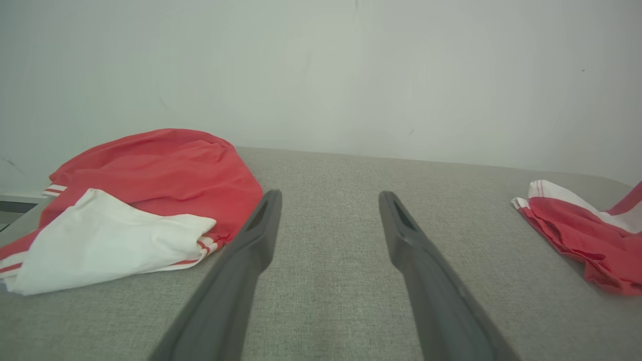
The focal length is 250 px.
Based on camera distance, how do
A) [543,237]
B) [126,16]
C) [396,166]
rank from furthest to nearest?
[126,16] > [396,166] > [543,237]

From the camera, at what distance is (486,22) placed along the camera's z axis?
495 mm

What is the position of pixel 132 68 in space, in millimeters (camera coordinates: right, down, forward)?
(-407, -260, 502)

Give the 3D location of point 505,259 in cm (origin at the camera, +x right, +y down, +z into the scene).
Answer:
(18.7, 7.2, 24.0)

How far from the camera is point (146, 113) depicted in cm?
55.1

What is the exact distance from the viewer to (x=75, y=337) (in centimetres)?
15.2

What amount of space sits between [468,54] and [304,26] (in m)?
0.361

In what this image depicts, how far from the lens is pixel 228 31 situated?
48.0 centimetres

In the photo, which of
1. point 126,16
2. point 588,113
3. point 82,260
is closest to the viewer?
point 82,260

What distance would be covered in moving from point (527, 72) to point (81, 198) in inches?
32.65

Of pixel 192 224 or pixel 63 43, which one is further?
pixel 63 43

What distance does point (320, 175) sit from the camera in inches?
13.65

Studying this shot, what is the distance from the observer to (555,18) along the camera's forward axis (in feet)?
1.622

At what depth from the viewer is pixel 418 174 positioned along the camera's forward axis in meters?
0.384

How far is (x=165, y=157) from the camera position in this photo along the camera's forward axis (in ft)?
0.960

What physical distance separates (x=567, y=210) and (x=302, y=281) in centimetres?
31.1

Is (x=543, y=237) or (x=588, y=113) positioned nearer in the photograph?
(x=543, y=237)

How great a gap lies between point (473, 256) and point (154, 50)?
2.177ft

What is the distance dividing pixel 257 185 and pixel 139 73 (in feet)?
1.513

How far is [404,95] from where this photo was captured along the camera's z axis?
0.562 m

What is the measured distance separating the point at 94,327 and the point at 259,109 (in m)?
0.493

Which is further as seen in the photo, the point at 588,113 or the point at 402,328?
the point at 588,113

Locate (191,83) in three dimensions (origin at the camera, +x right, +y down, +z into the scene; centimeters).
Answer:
(-28.8, -23.3, 52.5)
